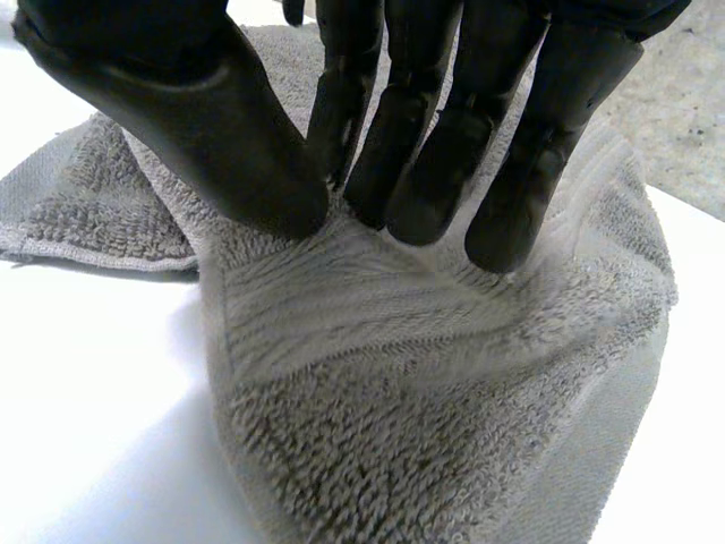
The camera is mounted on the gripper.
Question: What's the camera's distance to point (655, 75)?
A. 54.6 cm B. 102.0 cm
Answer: A

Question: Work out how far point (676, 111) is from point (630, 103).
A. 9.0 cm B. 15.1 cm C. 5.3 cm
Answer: C

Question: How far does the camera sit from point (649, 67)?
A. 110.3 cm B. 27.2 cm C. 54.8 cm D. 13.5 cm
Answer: C

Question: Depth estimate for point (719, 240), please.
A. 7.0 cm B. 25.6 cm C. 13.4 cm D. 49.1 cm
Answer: D

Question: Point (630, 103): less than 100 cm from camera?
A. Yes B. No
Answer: A

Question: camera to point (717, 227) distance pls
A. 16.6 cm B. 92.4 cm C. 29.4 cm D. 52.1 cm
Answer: D

